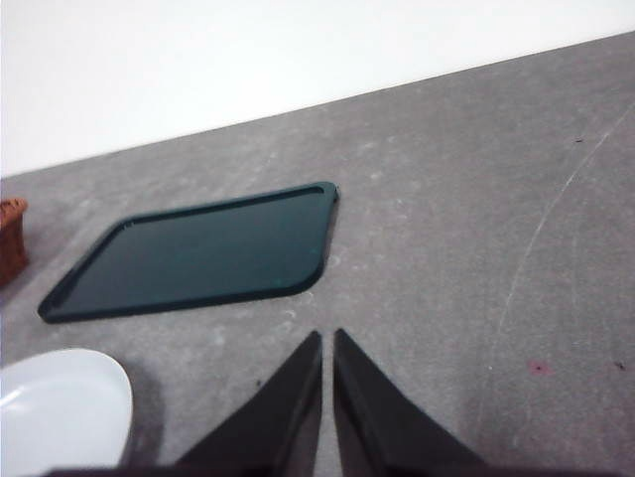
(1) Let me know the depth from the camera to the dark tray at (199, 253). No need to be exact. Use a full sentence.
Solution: The dark tray at (199, 253) lies at roughly 16 inches from the camera.
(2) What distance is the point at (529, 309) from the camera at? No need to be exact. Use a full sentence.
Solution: The point at (529, 309) appears at a camera distance of 10 inches.
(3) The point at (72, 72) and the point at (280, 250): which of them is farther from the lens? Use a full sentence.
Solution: Between the point at (72, 72) and the point at (280, 250), the object deeper in the scene is the point at (72, 72).
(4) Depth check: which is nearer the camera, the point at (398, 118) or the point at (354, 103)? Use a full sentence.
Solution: Comparing the point at (398, 118) and the point at (354, 103), the smaller distance from the camera belongs to the point at (398, 118).
